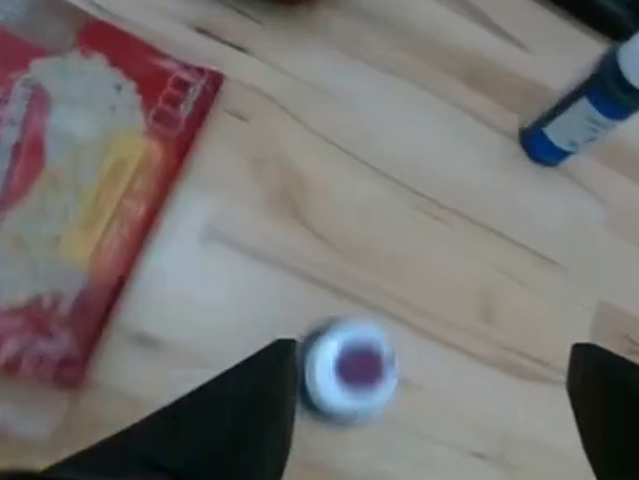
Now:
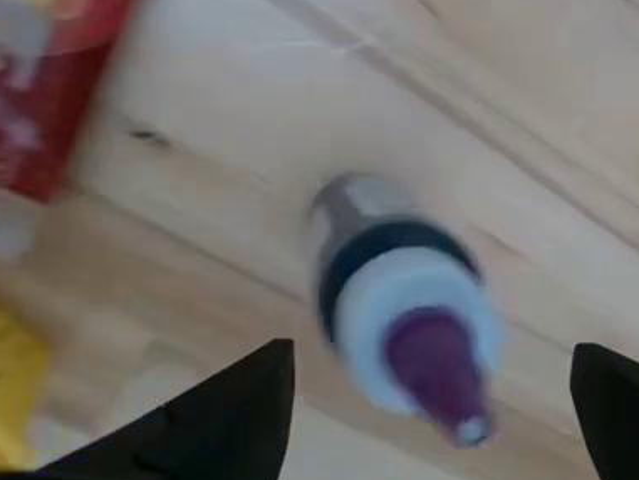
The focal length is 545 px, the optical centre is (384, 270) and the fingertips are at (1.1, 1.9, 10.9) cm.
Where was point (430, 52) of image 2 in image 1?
[330, 264]
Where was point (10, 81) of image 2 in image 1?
[57, 311]
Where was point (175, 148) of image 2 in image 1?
[162, 345]
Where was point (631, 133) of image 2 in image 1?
[465, 292]
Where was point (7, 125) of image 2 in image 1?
[52, 340]
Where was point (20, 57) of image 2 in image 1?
[65, 295]
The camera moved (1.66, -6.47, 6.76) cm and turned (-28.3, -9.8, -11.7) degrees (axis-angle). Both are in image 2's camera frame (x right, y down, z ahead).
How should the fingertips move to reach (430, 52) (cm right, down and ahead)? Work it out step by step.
Same point in image 1: (330, 264)
Lens distortion: small
With the camera's turn undone = (330, 264) rotated by (28.3, 9.8, 11.7) degrees = (457, -32)
Parallax in y = -32 − 52 = -84 px
Pixels from centre = -32 − 270 = -302 px
Depth = (focal length × move down − pixels from centre × move ahead) ÷ parallax = (545 × (-6.47) − (-302) × 6.76) ÷ (-84) = (-3526.15 − (-2041.52)) ÷ (-84) = -1484.63 ÷ (-84) = 17.7 cm
Right of the camera = (x − centre x) × depth ÷ focal length = (430 − 384) × 17.7 ÷ 545 = 1.5 cm
Down from the camera = (y − centre y) × depth ÷ focal length = (52 − 270) × 17.7 ÷ 545 = -7.1 cm
Offset = (right, down, depth) − fingertips = (1.5, -7.1, 17.7) − (1.1, 1.9, 10.9) = (0.4, -9.0, 6.8) cm
Between the fingers? no
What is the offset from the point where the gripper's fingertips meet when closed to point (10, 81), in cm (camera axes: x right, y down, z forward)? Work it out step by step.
Same point in image 1: (57, 311)
Lens distortion: small
With the camera's turn undone = (57, 311) rotated by (28.3, 9.8, 11.7) degrees = (171, -26)
Parallax in x = 171 − 10 = 161 px
Pixels from centre = 171 − 384 = -213 px
Depth = (focal length × move right − pixels from centre × move ahead) ÷ parallax = (545 × 1.66 − (-213) × 6.76) ÷ 161 = (904.7 − (-1439.88)) ÷ 161 = 2344.58 ÷ 161 = 14.6 cm
Right of the camera ≈ -10.2 cm
Down from the camera ≈ -5.1 cm
Offset = (right, down, depth) − fingertips = (-10.2, -5.1, 14.6) − (1.1, 1.9, 10.9) = (-11.3, -7.0, 3.7) cm
Between the fingers? no
